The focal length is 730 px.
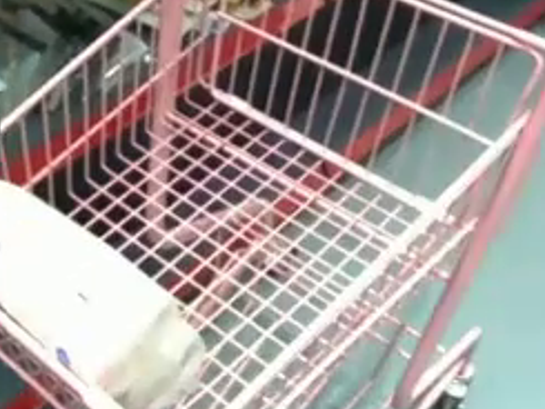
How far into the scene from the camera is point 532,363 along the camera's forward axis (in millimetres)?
1283

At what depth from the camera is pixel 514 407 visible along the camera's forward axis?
4.046 ft

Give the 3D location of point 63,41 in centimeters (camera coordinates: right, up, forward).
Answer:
(-27.7, 21.6, 93.8)

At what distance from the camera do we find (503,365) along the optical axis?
4.189 ft

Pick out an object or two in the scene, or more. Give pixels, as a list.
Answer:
- white soft package (74, 301)

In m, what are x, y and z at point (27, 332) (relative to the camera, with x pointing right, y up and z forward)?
(-0.172, -0.089, 0.513)

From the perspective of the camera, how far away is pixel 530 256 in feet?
4.662

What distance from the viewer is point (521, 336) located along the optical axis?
1315 mm

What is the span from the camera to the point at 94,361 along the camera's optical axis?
50.0 centimetres

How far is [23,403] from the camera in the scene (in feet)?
3.709

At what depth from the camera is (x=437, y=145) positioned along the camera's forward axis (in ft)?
5.316
